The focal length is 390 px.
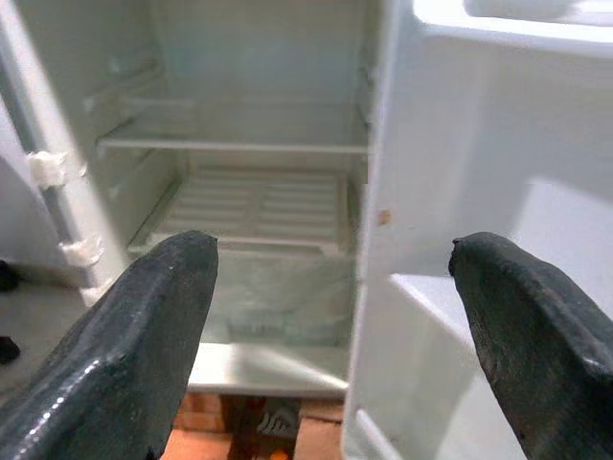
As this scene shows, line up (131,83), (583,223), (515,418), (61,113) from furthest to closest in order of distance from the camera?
(131,83)
(61,113)
(583,223)
(515,418)

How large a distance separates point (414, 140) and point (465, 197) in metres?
0.063

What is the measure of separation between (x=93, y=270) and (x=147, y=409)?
530 millimetres

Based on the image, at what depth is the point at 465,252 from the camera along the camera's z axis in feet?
0.317

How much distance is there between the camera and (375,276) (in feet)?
1.115

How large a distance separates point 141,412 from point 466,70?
0.838 feet

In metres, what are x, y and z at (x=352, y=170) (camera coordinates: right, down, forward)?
(0.098, -0.112, 0.784)

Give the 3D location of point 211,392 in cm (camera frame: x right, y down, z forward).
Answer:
(-16.2, 29.0, 67.1)

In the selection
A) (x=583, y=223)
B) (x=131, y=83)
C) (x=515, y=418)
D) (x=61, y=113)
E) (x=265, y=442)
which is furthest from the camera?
(x=265, y=442)

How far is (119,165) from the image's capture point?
1.855 ft

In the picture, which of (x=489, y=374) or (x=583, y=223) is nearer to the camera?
(x=489, y=374)

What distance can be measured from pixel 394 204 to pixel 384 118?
6.9 centimetres

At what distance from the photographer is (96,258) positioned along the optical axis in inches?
20.68

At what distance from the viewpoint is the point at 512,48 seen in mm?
228

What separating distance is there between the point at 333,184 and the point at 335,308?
0.234m

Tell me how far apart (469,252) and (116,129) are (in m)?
0.570

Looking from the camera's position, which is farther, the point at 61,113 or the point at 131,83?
the point at 131,83

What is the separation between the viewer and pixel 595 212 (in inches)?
9.92

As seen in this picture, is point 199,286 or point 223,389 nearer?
point 199,286

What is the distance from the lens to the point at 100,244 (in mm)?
533

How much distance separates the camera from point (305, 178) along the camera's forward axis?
2.494ft

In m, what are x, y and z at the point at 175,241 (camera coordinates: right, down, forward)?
(-0.028, 0.003, 0.085)

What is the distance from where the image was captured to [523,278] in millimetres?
72
